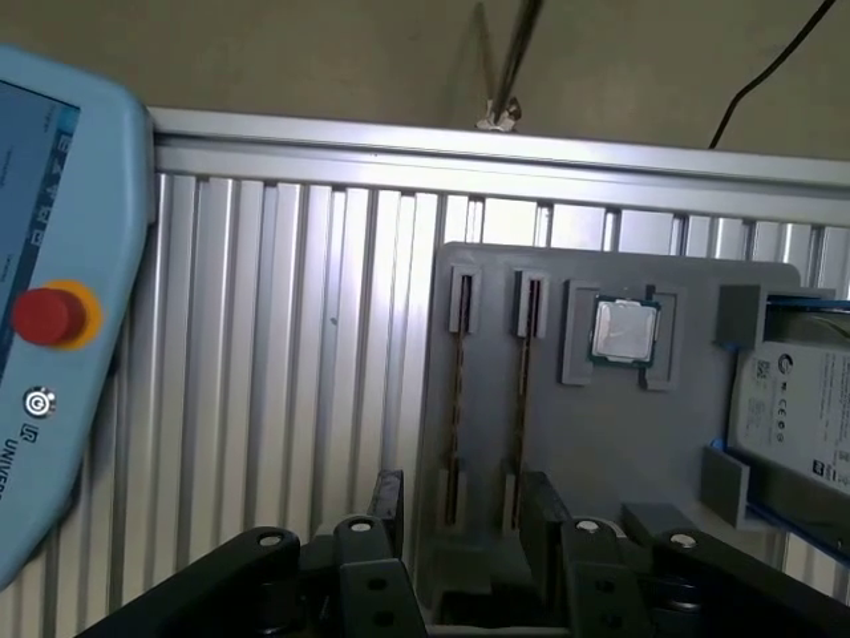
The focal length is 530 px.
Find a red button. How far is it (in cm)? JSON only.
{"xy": [48, 318], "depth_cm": 25.4}
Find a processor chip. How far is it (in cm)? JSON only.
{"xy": [624, 322], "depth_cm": 28.4}
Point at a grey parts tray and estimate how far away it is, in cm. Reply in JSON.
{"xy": [618, 435], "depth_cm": 29.9}
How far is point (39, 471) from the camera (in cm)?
27.8
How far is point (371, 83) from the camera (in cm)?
105.9
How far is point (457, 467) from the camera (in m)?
0.290
